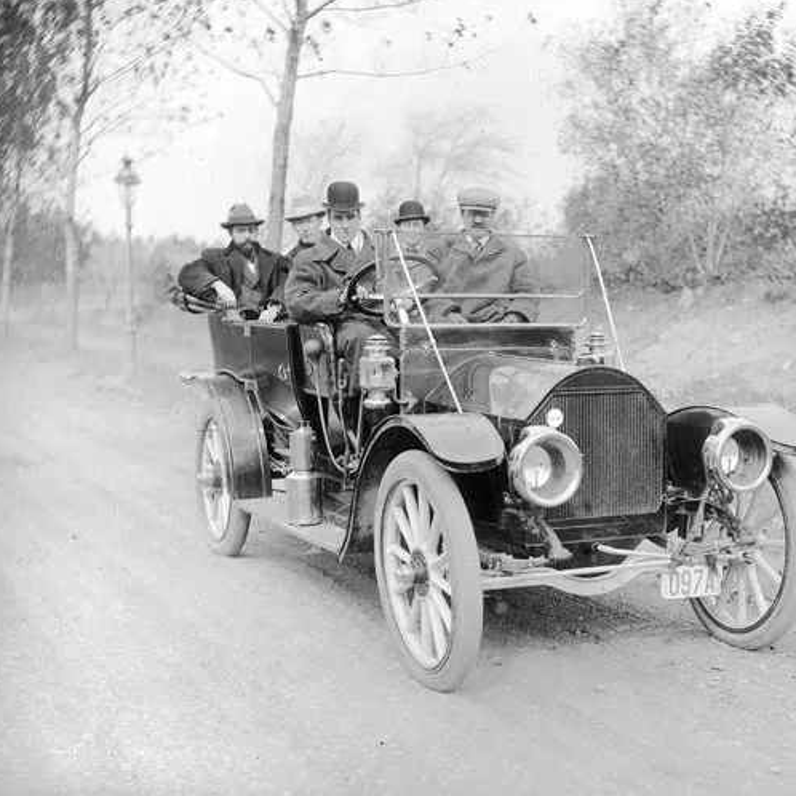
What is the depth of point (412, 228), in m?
7.586
